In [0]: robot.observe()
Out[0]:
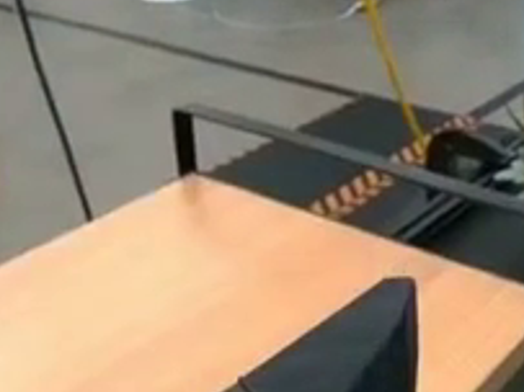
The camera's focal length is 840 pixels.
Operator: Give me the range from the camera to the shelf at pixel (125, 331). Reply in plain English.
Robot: 0.31 meters, roughly.
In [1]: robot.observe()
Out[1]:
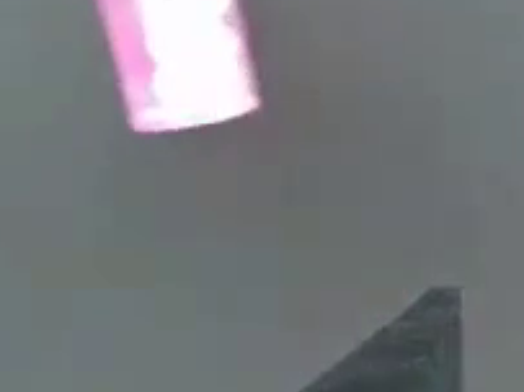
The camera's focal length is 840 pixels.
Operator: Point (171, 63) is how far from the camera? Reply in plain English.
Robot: Estimated at 0.16 meters.
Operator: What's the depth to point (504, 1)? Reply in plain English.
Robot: It's roughly 0.17 meters from the lens.
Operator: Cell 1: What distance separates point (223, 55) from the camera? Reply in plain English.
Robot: I'd say 0.16 meters.
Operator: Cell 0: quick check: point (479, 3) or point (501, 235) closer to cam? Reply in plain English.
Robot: Point (501, 235) is closest.
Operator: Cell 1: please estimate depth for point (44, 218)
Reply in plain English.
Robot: The camera is 0.18 meters from point (44, 218).
